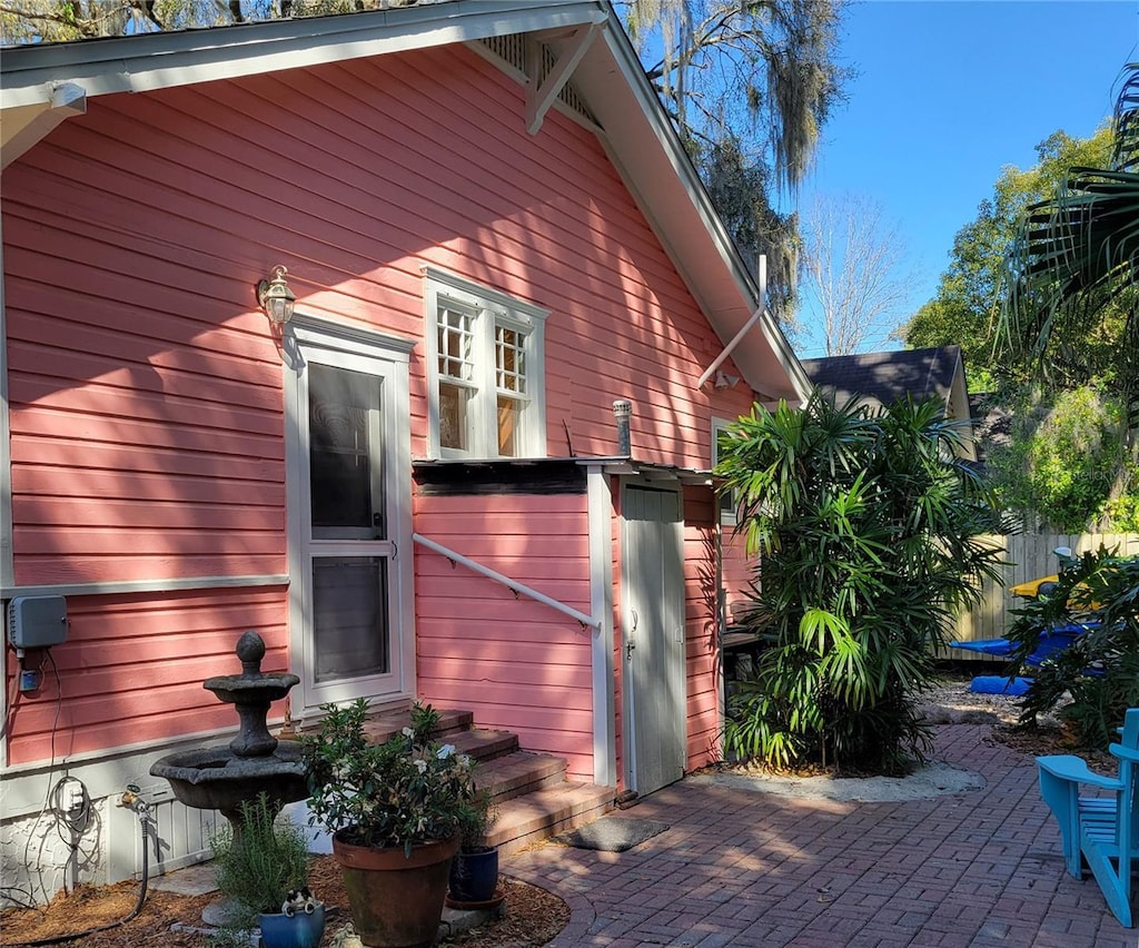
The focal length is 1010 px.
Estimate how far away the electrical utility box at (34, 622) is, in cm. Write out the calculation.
Opposite edges: (7, 622), (68, 622)
Actual size ≈ 27.4 cm
Size in pixels = 68 - 7 = 61 px
Distance = focal length * actual size / size in pixels = 1010 * 27.4 / 61 = 453.7 cm
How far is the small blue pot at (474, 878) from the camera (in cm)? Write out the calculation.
Opposite edges: (475, 849), (475, 902)
Actual size ≈ 24.6 cm
Size in pixels = 902 - 849 = 53 px
Distance = focal length * actual size / size in pixels = 1010 * 24.6 / 53 = 468.8 cm
